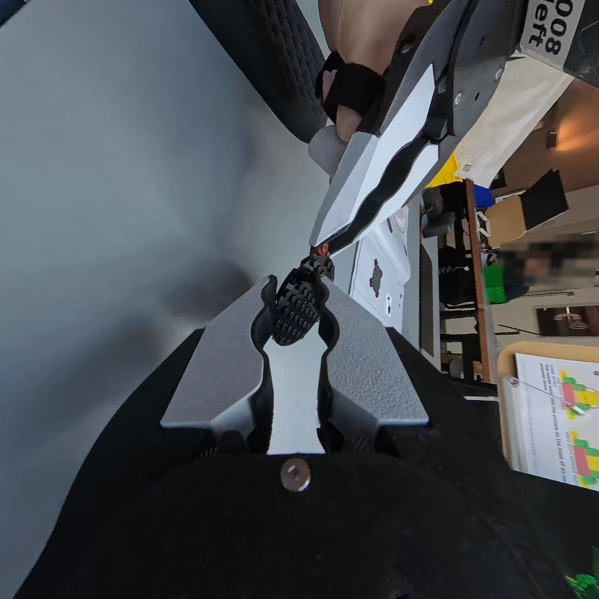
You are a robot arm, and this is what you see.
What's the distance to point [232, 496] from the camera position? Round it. 5 cm
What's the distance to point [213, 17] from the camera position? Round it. 18 cm
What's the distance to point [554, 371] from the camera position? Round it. 40 cm
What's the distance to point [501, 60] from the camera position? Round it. 15 cm
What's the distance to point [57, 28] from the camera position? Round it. 12 cm
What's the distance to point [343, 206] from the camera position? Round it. 14 cm
